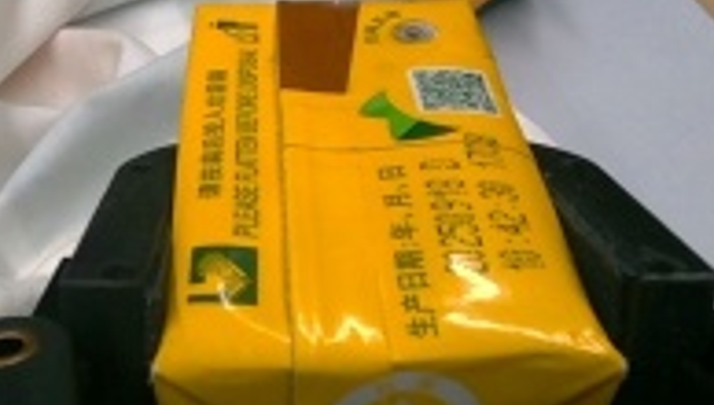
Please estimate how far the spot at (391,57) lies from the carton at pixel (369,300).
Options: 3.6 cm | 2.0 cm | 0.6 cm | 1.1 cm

3.6 cm

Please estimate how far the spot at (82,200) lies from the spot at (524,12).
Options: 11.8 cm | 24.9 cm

24.9 cm

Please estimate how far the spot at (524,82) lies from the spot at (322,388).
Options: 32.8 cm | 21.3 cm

32.8 cm

